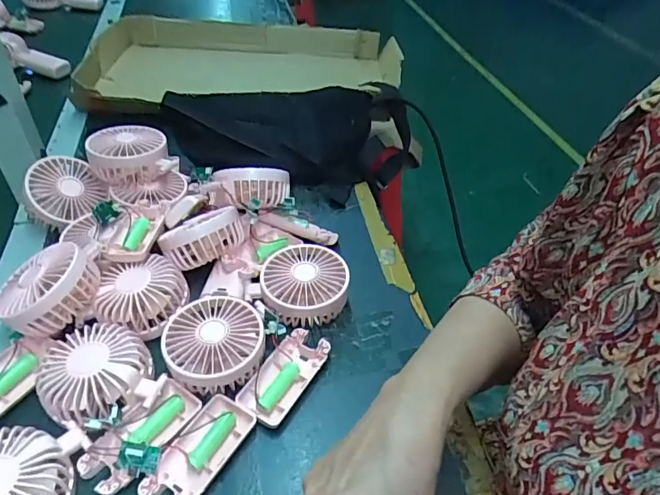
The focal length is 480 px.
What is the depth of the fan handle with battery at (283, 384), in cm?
42.5
